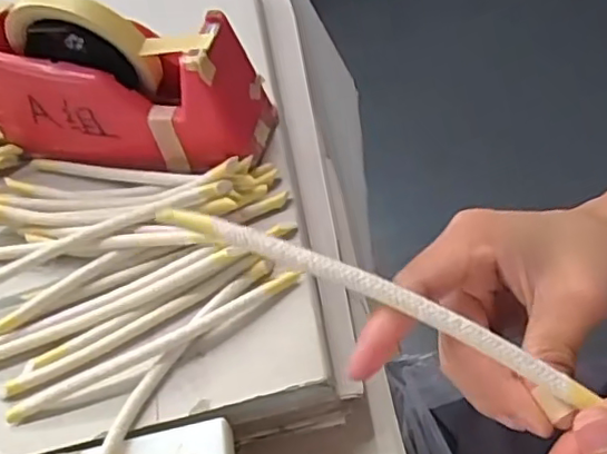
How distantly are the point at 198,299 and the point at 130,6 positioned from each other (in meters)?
0.43

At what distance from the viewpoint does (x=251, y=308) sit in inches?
16.56

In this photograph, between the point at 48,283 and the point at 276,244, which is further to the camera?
the point at 48,283

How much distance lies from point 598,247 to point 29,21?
15.17 inches

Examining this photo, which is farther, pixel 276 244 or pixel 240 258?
pixel 240 258

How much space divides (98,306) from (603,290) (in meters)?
0.31

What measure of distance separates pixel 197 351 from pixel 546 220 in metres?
0.23

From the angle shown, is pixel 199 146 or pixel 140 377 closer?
pixel 140 377

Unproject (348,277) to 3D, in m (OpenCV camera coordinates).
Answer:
(0.018, 0.021, 0.263)

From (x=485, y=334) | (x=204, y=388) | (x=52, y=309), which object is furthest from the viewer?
(x=52, y=309)

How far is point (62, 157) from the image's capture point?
532mm

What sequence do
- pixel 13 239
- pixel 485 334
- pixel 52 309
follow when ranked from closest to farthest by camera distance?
pixel 485 334
pixel 52 309
pixel 13 239

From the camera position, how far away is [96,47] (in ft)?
1.55

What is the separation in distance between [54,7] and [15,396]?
0.24m

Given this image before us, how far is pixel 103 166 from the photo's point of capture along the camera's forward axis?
512 millimetres

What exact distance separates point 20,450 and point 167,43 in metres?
0.27

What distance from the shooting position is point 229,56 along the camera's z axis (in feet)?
1.54

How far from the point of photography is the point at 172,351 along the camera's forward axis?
1.339ft

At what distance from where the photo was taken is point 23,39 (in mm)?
486

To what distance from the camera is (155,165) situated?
1.632 feet

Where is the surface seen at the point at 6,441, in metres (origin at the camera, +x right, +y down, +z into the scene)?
(-0.173, 0.127, 0.405)

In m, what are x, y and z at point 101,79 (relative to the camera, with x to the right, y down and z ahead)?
(-0.132, -0.097, 0.470)

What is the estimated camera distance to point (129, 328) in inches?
16.87
